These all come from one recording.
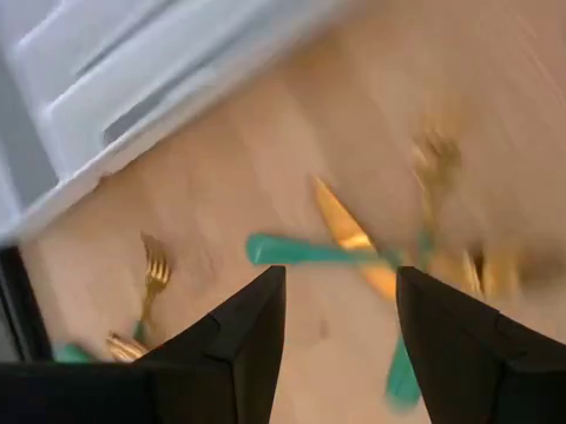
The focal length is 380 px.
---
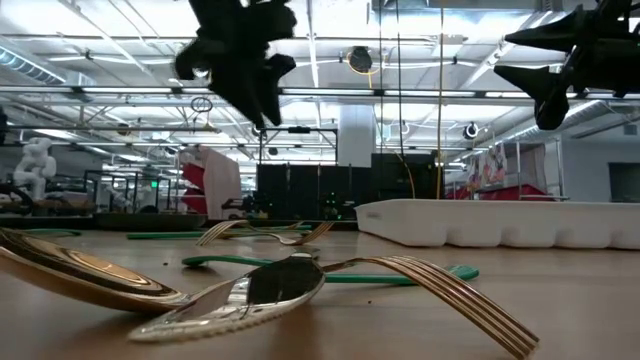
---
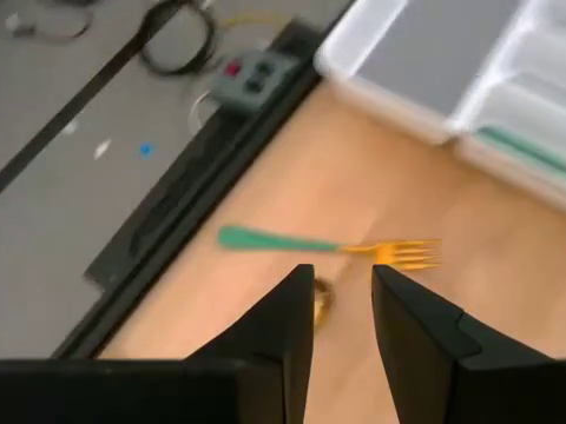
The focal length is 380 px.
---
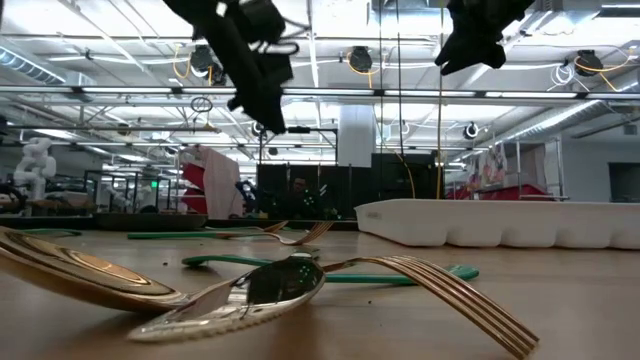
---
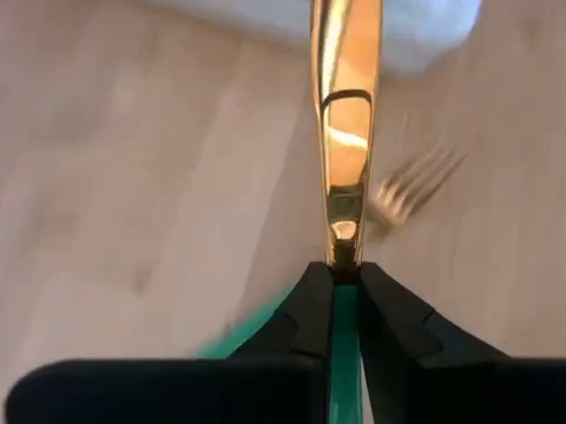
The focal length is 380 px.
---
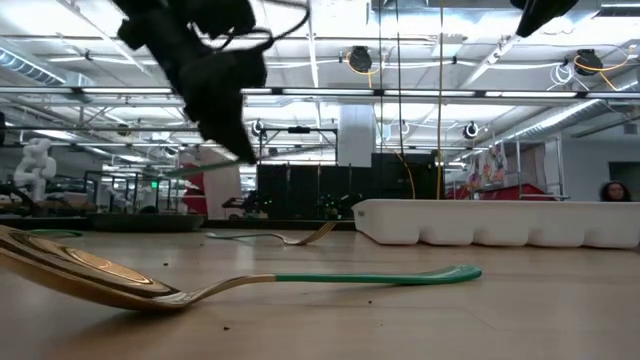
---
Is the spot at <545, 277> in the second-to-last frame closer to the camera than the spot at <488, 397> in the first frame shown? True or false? false
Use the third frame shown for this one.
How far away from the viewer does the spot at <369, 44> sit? 337 millimetres
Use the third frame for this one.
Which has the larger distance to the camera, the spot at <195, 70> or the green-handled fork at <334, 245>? the spot at <195, 70>
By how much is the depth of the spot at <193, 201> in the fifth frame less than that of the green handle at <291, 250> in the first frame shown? 52 millimetres
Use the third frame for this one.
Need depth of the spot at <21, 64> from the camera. 1630 millimetres
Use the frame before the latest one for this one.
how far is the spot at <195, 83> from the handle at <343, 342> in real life 189 millimetres
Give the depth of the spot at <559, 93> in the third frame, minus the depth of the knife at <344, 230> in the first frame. 50 millimetres
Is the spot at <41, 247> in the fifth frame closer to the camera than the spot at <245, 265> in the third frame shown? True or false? true
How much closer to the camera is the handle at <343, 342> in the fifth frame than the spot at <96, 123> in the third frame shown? 1383 millimetres
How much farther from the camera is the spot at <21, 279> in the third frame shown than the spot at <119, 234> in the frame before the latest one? 1101 millimetres
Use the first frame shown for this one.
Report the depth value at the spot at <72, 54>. 318 millimetres
